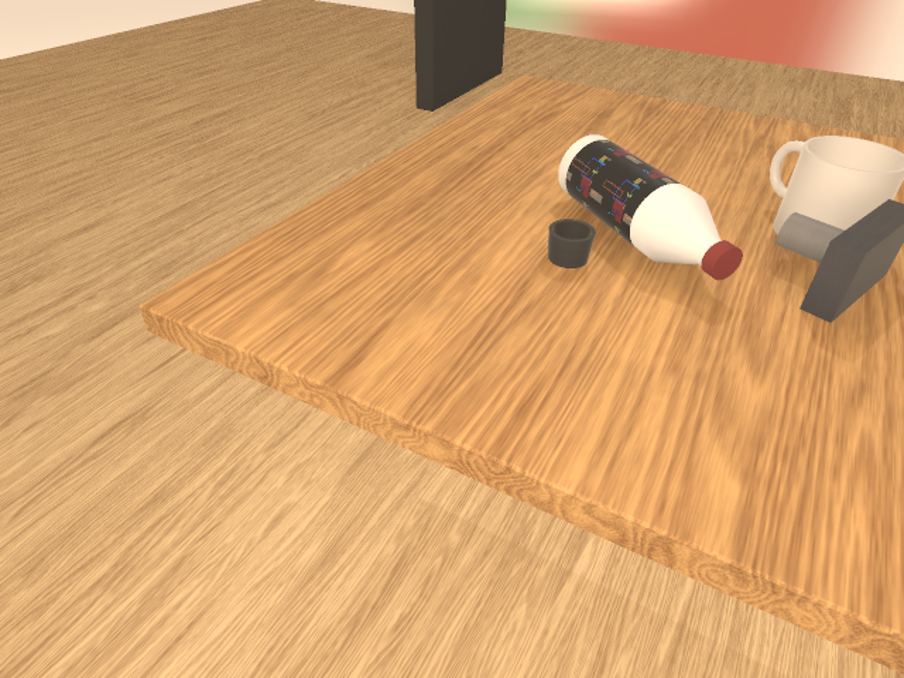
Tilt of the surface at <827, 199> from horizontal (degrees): 90
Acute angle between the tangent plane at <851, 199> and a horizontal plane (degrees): 90
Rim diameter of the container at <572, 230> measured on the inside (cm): 3
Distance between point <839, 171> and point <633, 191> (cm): 18
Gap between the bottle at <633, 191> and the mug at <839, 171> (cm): 10
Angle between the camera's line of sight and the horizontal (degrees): 39
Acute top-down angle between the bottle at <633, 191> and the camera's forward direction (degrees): 23
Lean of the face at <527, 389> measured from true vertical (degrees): 90
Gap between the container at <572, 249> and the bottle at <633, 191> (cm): 3
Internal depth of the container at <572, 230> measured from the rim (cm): 3
